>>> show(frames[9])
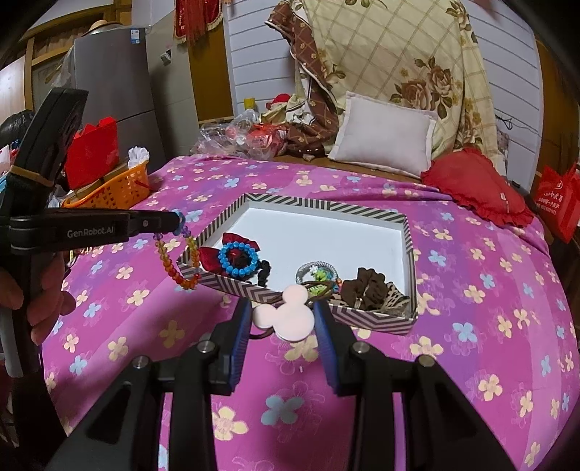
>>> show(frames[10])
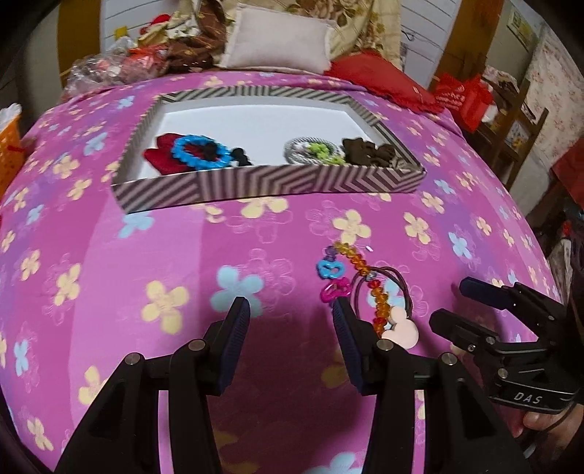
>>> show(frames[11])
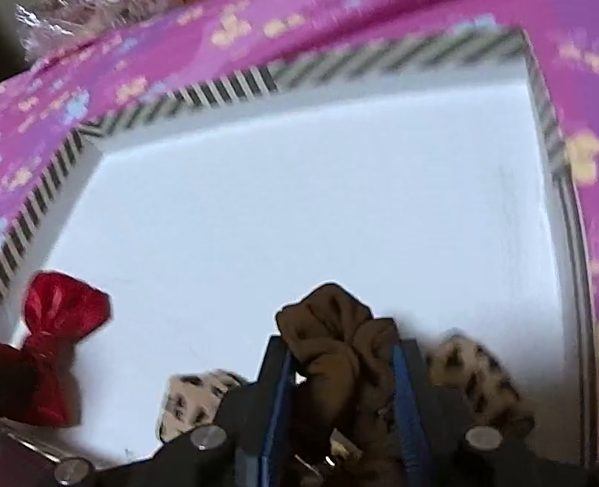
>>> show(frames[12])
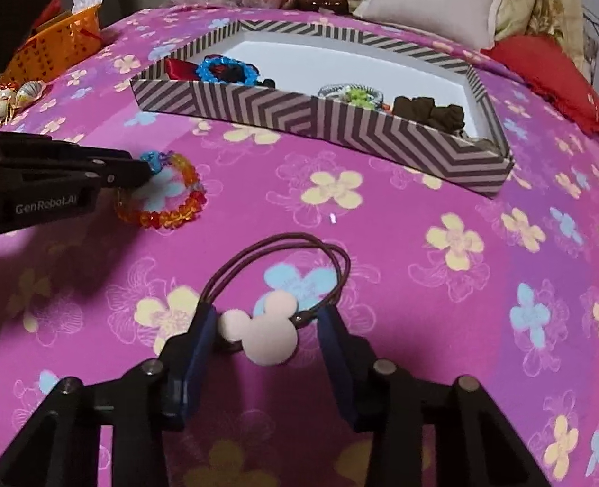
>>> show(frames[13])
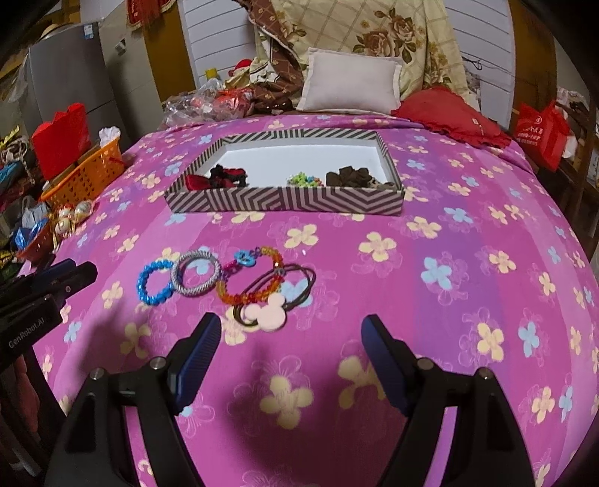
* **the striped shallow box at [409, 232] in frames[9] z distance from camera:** 31 cm
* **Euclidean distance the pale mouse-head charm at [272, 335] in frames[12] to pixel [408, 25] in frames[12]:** 85 cm
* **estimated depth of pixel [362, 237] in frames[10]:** 20 cm
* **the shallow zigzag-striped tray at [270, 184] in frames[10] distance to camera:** 19 cm
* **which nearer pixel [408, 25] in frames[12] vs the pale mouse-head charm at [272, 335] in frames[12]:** The pale mouse-head charm at [272, 335] in frames[12]
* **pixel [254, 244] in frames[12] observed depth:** 15 cm
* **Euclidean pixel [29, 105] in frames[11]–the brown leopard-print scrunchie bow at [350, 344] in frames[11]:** 70 cm
